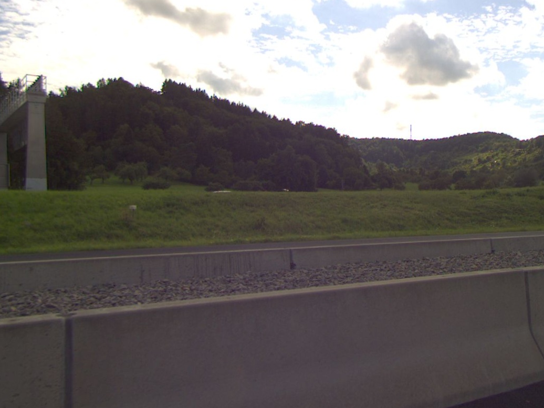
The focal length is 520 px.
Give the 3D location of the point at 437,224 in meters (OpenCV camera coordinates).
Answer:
(9.19, 1.10, 28.18)

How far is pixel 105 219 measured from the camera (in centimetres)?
2186

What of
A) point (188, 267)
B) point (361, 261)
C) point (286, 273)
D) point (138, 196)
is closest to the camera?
point (286, 273)

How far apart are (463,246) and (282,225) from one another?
16893mm

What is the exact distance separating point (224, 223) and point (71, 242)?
24.0ft

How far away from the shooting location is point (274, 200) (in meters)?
29.8

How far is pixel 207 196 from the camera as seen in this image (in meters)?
28.2

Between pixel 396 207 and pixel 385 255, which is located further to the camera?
pixel 396 207

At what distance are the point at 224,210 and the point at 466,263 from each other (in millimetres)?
20631

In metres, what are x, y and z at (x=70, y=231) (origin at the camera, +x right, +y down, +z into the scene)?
(-7.67, 1.00, 20.37)

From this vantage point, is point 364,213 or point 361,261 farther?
point 364,213

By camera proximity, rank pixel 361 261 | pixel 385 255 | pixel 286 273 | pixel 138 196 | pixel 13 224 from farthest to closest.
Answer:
1. pixel 138 196
2. pixel 13 224
3. pixel 385 255
4. pixel 361 261
5. pixel 286 273

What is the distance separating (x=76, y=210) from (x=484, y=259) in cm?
1990

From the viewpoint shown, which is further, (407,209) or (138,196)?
(407,209)

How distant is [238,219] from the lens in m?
24.3

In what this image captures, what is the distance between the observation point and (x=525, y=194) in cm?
3823

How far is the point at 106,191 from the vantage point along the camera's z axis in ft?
88.9

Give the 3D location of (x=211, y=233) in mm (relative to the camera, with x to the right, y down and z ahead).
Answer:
(-2519, 1176, 21943)

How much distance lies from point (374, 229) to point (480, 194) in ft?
63.7

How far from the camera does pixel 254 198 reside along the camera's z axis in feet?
96.3

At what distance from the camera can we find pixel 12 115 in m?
41.4

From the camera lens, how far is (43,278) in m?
4.85

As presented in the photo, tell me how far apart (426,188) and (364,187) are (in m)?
5.94
